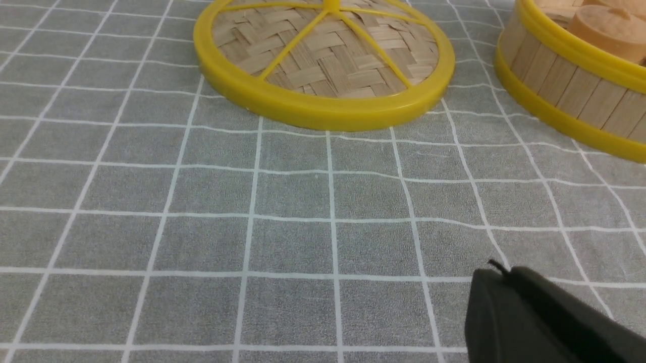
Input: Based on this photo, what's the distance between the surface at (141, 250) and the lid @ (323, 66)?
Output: 0.18 meters or so.
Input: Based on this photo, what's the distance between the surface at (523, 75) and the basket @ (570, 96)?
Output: 0.04 meters or so.
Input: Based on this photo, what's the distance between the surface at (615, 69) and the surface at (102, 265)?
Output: 0.34 meters or so.
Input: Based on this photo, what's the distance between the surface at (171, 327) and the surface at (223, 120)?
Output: 0.15 meters or so.
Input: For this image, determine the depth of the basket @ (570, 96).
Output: The basket @ (570, 96) sits about 0.34 meters away.
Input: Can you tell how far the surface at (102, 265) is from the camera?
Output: It's 0.22 meters away.
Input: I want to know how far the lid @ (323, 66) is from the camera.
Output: Roughly 0.33 meters from the viewpoint.
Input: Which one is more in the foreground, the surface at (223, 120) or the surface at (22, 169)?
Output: the surface at (22, 169)
